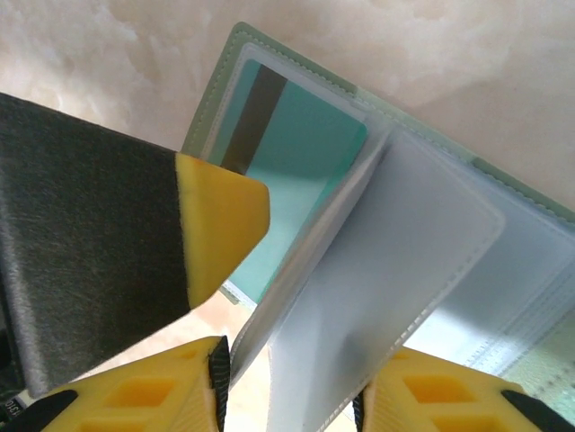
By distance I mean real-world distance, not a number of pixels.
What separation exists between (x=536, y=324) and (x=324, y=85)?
103 mm

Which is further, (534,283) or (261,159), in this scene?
(261,159)

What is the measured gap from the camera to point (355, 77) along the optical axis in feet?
0.398

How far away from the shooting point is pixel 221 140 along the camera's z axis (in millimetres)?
153

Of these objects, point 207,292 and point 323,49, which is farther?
point 323,49

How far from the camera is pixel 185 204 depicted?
0.250 ft

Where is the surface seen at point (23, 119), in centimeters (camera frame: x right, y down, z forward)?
(-4.6, -1.7, 6.1)

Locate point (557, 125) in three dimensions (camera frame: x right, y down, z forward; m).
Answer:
(0.074, -0.026, 0.096)

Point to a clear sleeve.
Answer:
(395, 260)

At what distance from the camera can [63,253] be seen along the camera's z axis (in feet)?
0.220

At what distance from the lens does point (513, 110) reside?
101mm

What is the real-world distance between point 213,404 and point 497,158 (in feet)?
0.339

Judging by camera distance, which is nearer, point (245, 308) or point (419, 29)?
point (419, 29)

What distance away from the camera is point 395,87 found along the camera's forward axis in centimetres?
11.5

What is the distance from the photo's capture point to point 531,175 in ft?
0.330

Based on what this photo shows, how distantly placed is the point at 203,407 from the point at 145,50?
160mm

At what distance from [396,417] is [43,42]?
0.260m

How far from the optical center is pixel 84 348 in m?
0.072
